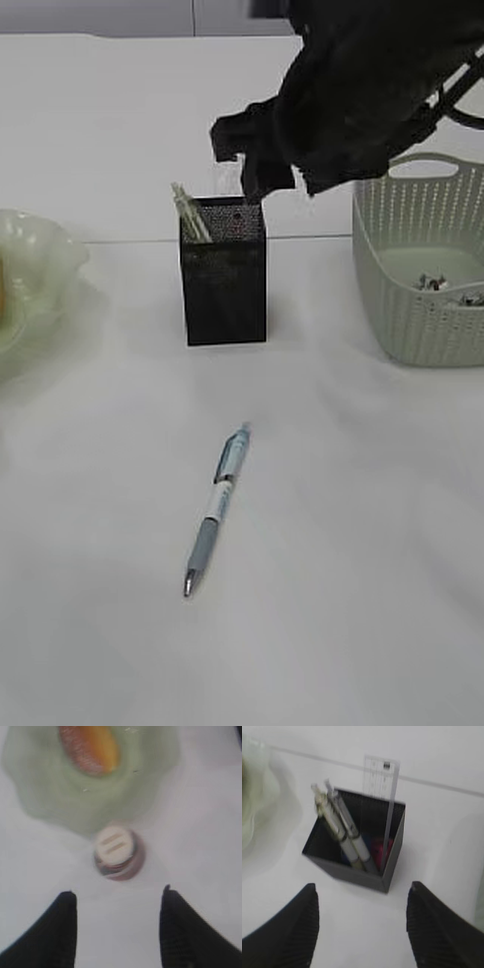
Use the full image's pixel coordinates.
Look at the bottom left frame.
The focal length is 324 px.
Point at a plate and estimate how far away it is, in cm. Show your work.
Position in the image: (32, 767)
Endpoints: (1, 759), (177, 759)
Span in the image = 177 - 1 = 176 px
Actual span ~ 21.6 cm
Depth = focal length * actual span / span in the image = 324 * 21.6 / 176 = 39.8 cm
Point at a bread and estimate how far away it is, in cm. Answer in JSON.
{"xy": [87, 733], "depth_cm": 39.2}
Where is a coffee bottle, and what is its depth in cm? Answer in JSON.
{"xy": [118, 854], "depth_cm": 26.3}
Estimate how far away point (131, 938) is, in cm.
40.8
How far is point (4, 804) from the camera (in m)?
0.45
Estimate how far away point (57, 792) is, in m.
0.44
